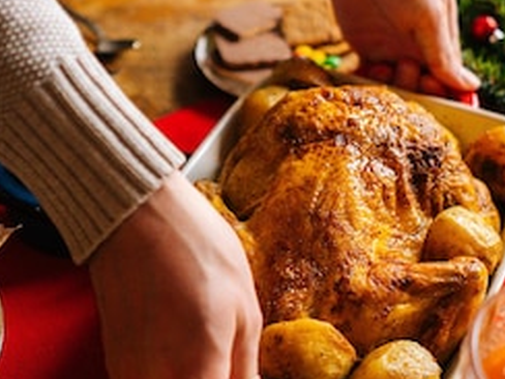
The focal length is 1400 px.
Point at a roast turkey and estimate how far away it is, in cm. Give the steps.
Position in the image: (354, 216)
Opposite edges: (261, 117), (462, 334)
Apparent size = √((462 - 261)² + (334 - 117)²) = 296 px
Actual size ≈ 20.2 cm
Distance from the camera = focal length · actual size / apparent size = 1400 · 20.2 / 296 = 95.5 cm
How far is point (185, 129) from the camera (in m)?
1.15
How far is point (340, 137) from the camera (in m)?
0.98
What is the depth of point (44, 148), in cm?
84.9
